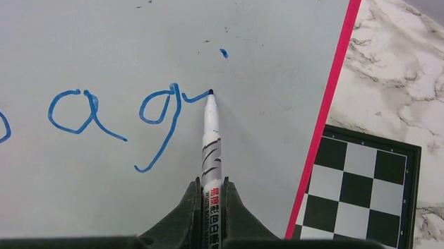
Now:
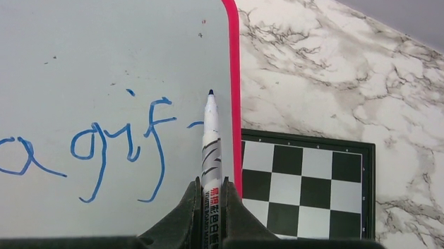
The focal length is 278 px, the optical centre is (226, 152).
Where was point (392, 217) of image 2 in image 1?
[428, 223]
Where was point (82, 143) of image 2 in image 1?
[154, 105]
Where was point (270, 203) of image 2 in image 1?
[309, 195]
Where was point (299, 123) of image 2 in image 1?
[343, 117]
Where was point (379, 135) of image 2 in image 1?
[422, 139]
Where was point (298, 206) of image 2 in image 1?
[337, 202]
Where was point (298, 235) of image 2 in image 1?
[334, 232]
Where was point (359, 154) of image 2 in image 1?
[404, 156]
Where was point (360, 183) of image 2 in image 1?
[402, 185]
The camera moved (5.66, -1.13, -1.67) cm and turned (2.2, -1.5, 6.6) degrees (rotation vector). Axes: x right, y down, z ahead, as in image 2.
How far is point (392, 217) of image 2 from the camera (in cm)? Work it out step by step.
Match in image 1: (428, 223)
Lens distortion: small
Corrected for the turn = (428, 223) rotated by (-2.2, 1.5, -6.6) degrees = (449, 211)
Disparity in x = 449 − 392 = 57 px
Pixels from centre = 449 − 226 = 223 px
Depth = (focal length × move right − pixels from centre × move ahead) ÷ disparity = (278 × 5.66 − 223 × (-1.67)) ÷ 57 = (1573.48 − (-372.41)) ÷ 57 = 1945.89 ÷ 57 = 34.1 cm
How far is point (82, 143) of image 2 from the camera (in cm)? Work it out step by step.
Match in image 1: (154, 105)
Lens distortion: small
Corrected for the turn = (154, 105) rotated by (-2.2, 1.5, -6.6) degrees = (158, 124)
Disparity in x = 158 − 82 = 76 px
Pixels from centre = 158 − 226 = -68 px
Depth = (focal length × move right − pixels from centre × move ahead) ÷ disparity = (278 × 5.66 − (-68) × (-1.67)) ÷ 76 = (1573.48 − 113.56) ÷ 76 = 1459.92 ÷ 76 = 19.2 cm
